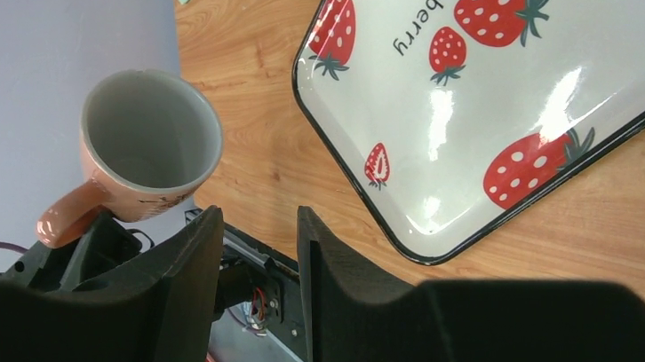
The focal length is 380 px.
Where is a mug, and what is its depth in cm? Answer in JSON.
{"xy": [151, 130], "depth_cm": 25.6}
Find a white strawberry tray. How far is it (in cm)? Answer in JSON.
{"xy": [475, 64], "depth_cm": 28.1}
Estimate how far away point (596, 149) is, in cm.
21.7
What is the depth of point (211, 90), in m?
0.686
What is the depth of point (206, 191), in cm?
77.7
